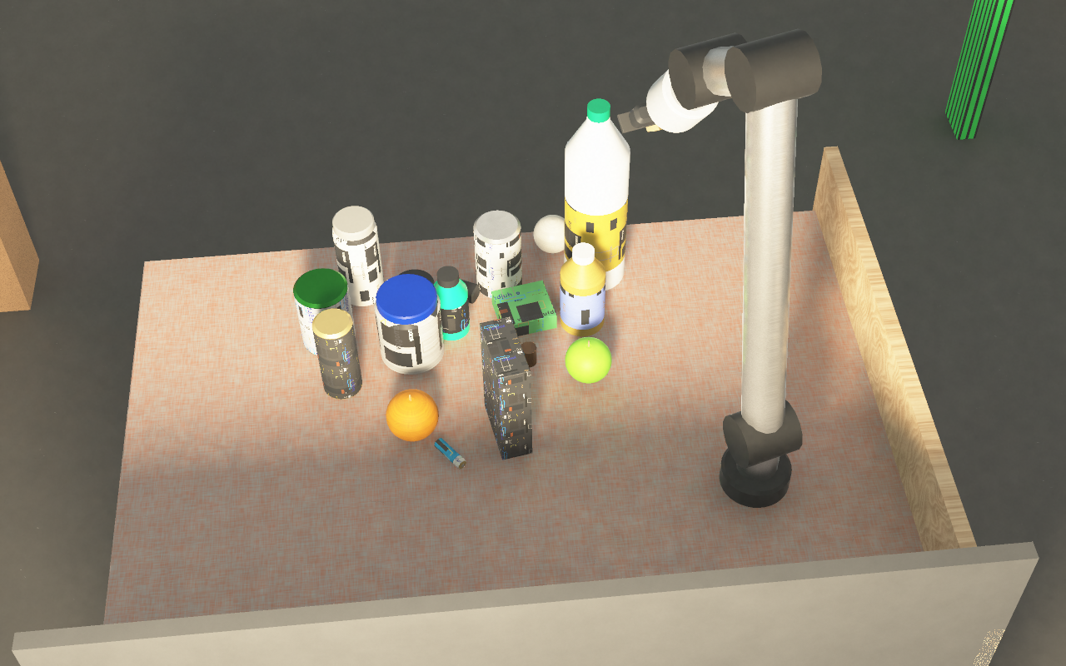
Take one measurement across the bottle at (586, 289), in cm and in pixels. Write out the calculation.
Physical size: about 6.1 cm
Edges: (559, 288), (604, 290)
Size in pixels = sqrt((604 - 559)^2 + (290 - 288)^2) = 45 px
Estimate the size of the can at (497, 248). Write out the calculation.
Physical size: about 11.3 cm
Edges: (496, 210), (500, 288)
Size in pixels = sqrt((500 - 496)^2 + (288 - 210)^2) = 78 px
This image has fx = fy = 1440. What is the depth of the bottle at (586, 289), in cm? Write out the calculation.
Distance = focal length * physical size / size in pixels = 1440 * 6.1 / 45 = 195.2 cm
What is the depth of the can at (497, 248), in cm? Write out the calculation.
Distance = focal length * physical size / size in pixels = 1440 * 11.3 / 78 = 208.6 cm
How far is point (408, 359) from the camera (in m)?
1.96
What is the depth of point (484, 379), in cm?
189.5
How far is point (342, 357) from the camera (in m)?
1.89
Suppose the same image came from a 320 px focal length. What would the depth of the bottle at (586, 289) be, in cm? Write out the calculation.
Distance = focal length * physical size / size in pixels = 320 * 6.1 / 45 = 43.4 cm
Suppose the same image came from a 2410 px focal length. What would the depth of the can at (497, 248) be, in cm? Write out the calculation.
Distance = focal length * physical size / size in pixels = 2410 * 11.3 / 78 = 349.1 cm
